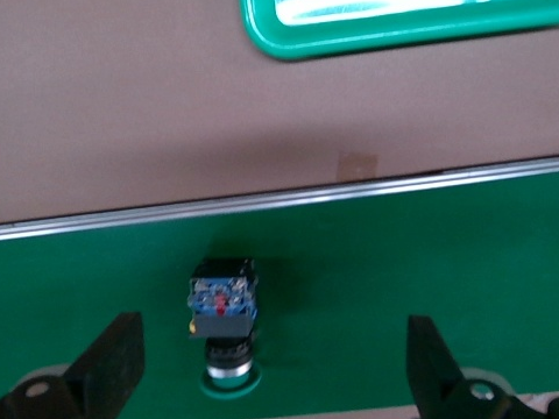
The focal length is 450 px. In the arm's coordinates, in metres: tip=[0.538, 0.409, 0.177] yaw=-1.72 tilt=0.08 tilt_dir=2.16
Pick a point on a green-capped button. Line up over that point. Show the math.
Green-capped button: pixel (223, 319)
Spot straight below the gripper: (300, 231)
Error right in the picture ≈ -0.042 m
Error up in the picture ≈ -0.042 m
Picture right, in the arm's axes = (cos(yaw), sin(yaw)) = (cos(-1.72), sin(-1.72)) = (-0.149, -0.989)
Picture up, in the arm's axes = (-sin(yaw), cos(yaw)) = (0.989, -0.149)
Move = error right × picture right + error up × picture up = -0.042 × (-0.149, -0.989) + (-0.042) × (0.989, -0.149) = (-0.035, 0.048) m
Target = tip + move = (0.538, 0.409) + (-0.035, 0.048) = (0.503, 0.457) m
Distance to move = √((-0.035)² + 0.048²) = 0.059 m
Lined up to begin with (within 0.02 m)? 0.059 ≥ 0.02, so no
